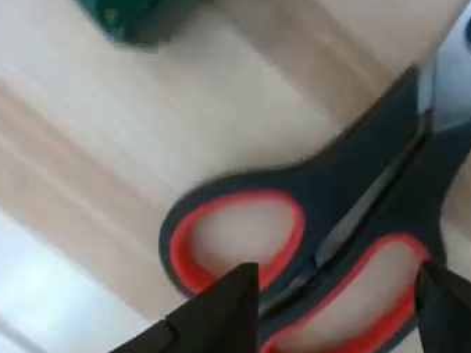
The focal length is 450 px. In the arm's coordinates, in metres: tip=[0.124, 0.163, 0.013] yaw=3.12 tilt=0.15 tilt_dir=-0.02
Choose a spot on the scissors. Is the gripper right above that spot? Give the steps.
Scissors: pixel (335, 266)
Going straight down, the gripper lands at: (346, 238)
Offset right in the image ≈ -0.003 m
Offset up in the image ≈ -0.008 m
Image right, in the arm's axes = (cos(yaw), sin(yaw)) = (cos(3.12), sin(3.12)) = (-1.000, 0.022)
Image up, in the arm's axes = (-sin(yaw), cos(yaw)) = (-0.022, -1.000)
Move = offset right · image right + offset up · image up = -0.003 · (-1.000, 0.022) + (-0.008) · (-0.022, -1.000) = (0.003, 0.008) m
Target = tip + move = (0.124, 0.163) + (0.003, 0.008) = (0.127, 0.171) m
Distance to move = √(0.003² + 0.008²) = 0.009 m
Lined up (within 0.02 m)? 0.009 < 0.02, so yes
